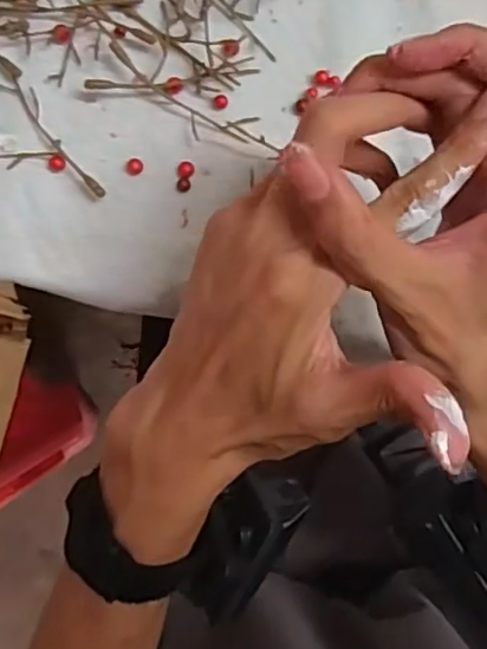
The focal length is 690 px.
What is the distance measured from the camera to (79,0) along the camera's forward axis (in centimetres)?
34.7

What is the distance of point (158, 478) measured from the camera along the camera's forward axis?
0.904ft

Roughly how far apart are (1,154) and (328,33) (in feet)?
0.587

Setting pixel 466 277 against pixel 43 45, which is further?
pixel 43 45

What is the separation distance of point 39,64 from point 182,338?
0.178 m

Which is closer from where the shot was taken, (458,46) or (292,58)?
(458,46)

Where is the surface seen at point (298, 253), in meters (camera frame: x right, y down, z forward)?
(0.018, -0.023, 0.218)

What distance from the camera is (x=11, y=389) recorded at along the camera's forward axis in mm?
641

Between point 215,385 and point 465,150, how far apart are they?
0.119 m

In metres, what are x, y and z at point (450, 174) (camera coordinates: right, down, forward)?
(0.066, -0.048, 0.211)

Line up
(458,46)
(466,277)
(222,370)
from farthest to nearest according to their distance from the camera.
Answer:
(222,370)
(466,277)
(458,46)

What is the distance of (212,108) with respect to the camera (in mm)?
352

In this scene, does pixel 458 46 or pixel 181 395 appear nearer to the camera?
pixel 458 46

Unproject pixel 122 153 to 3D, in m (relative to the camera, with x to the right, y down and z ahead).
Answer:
(-0.061, -0.089, 0.355)

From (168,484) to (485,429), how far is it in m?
0.121

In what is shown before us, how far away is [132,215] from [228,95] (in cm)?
8.0

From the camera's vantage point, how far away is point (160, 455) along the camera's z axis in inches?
10.76

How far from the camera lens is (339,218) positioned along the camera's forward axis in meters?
0.199

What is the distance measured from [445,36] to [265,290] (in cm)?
9.8

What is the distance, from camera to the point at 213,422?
26.1 cm

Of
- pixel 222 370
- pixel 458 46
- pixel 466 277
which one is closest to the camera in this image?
pixel 458 46

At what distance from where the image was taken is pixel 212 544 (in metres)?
0.310

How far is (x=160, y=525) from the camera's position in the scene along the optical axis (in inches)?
11.01
